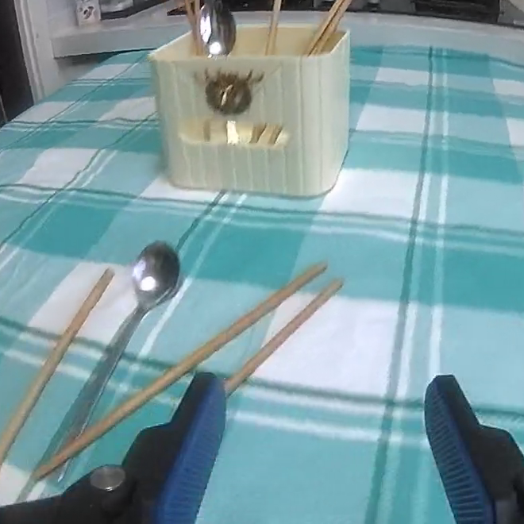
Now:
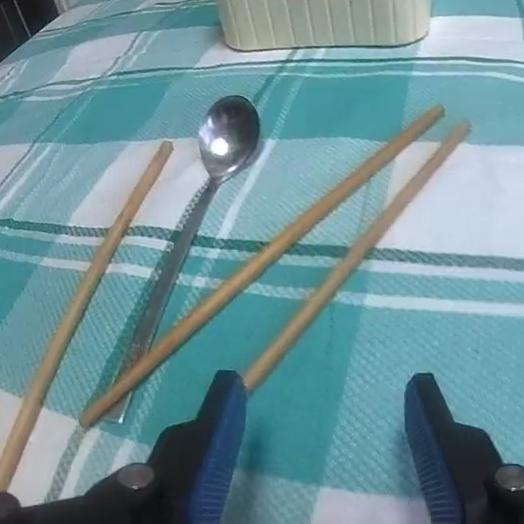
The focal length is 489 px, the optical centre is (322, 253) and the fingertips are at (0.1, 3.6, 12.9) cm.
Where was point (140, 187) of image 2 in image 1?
[85, 305]
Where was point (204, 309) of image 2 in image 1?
[124, 407]
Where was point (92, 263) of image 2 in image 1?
[46, 361]
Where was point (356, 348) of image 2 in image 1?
[225, 448]
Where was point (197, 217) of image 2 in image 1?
[125, 337]
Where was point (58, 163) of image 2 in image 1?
[22, 267]
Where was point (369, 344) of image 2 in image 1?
[234, 446]
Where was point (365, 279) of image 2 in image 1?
[239, 399]
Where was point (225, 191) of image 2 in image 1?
[148, 319]
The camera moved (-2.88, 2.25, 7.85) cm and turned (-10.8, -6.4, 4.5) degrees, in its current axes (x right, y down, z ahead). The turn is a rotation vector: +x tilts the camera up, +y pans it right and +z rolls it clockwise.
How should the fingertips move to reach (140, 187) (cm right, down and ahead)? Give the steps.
Match in image 1: (85, 305)
Lens distortion: too large to triangulate
Depth ~ 24.8 cm
Right of the camera ~ -9.8 cm
Down from the camera ~ -3.5 cm
From the fingertips = (right, down, depth) - fingertips = (-9.8, -3.5, 24.8) - (0.1, 3.6, 12.9) = (-9.9, -7.1, 11.9) cm
If I closed now, would that point be between the fingertips? no
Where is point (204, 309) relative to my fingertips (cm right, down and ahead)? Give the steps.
Match in image 1: (124, 407)
Lens distortion: too large to triangulate
Depth ~ 18.7 cm
Right of the camera = (x - centre x) * depth / focal length = (204 - 322) * 18.7 / 489 = -4.5 cm
Down from the camera = (y - centre y) * depth / focal length = (309 - 253) * 18.7 / 489 = 2.1 cm
From the fingertips = (right, down, depth) - fingertips = (-4.5, 2.1, 18.7) - (0.1, 3.6, 12.9) = (-4.6, -1.5, 5.8) cm
If I closed now, would that point be between the fingertips? no
